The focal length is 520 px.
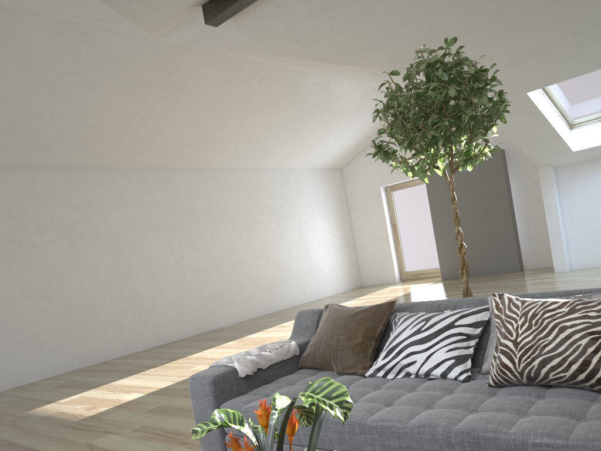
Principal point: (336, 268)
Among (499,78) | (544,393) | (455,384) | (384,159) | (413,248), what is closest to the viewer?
(544,393)

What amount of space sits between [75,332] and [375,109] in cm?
604

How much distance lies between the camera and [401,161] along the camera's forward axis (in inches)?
115

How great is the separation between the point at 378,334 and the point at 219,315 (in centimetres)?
682

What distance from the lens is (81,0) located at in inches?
152

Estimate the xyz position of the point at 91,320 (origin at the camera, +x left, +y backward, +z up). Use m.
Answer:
(3.45, -7.32, -0.73)

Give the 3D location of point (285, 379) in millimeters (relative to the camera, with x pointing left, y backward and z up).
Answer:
(263, -2684, -568)

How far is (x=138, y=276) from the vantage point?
7938mm

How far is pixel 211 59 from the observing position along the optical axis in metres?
6.60

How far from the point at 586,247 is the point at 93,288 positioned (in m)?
7.47

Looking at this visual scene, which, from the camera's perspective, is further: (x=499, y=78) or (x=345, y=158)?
(x=345, y=158)

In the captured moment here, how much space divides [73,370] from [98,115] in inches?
133

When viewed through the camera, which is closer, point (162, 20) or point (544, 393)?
point (544, 393)

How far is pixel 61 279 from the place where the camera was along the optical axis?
7.08m

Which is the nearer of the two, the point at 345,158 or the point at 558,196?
the point at 558,196

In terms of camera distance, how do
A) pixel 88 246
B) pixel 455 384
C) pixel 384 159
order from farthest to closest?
pixel 88 246 > pixel 384 159 > pixel 455 384

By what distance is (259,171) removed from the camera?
10085mm

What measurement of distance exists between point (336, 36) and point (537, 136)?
3.43 meters

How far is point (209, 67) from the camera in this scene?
6.74m

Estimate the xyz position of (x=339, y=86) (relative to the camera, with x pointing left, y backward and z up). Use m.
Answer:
(-0.05, -8.64, 3.03)

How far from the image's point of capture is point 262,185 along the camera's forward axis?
10117mm

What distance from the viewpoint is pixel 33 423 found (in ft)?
14.7

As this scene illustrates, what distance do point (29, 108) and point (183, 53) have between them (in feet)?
6.11
